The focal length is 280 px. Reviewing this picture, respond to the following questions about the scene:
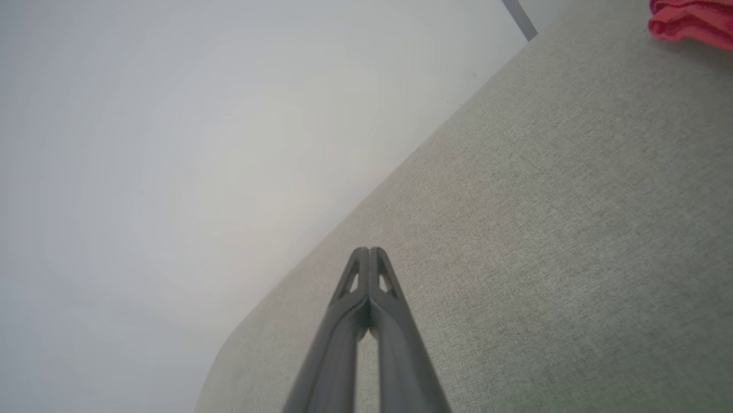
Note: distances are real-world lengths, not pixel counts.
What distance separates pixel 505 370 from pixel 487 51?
509 mm

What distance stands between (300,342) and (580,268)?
12.50 inches

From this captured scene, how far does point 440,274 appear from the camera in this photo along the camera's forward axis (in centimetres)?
23.9

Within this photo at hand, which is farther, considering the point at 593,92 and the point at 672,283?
the point at 593,92

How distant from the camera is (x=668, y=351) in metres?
0.11

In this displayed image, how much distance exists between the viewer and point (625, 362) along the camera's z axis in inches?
4.86

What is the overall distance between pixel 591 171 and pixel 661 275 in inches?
3.13

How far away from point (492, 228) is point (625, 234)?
84 millimetres

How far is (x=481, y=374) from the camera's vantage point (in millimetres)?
171

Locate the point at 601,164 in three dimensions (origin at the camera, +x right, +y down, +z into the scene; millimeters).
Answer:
(157, -27, 180)

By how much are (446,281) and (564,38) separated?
0.29m

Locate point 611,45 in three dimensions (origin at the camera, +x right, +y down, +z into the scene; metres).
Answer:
(0.218, -0.141, 0.234)

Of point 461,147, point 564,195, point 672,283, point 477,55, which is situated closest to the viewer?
point 672,283

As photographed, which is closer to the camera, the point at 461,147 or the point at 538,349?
the point at 538,349

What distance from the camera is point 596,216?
6.50 inches

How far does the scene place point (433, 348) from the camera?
0.678 ft

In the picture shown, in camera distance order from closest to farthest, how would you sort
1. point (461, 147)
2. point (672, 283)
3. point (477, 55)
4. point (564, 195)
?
point (672, 283)
point (564, 195)
point (461, 147)
point (477, 55)

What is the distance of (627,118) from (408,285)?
0.21 meters

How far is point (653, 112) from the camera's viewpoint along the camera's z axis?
172 mm

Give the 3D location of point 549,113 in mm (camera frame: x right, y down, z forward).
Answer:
(165, -82, 244)

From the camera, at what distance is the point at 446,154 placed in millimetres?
342

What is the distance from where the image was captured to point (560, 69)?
0.27m

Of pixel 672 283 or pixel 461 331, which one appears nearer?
pixel 672 283
